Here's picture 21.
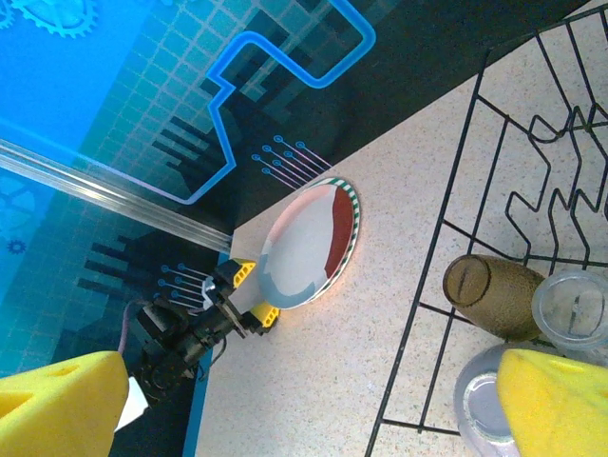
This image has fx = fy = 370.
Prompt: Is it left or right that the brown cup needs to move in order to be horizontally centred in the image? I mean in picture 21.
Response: left

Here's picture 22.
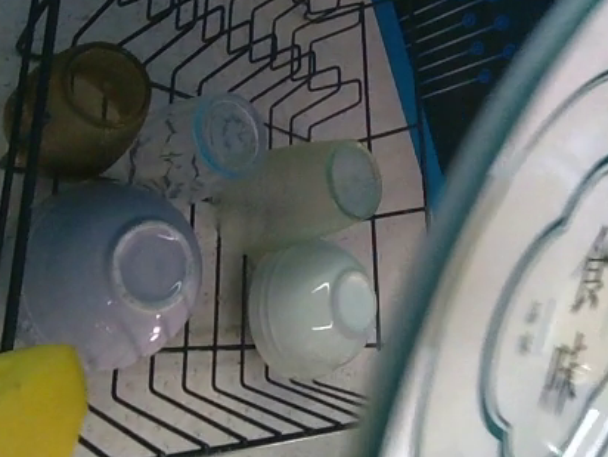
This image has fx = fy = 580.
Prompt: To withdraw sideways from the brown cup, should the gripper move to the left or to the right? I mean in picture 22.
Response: right

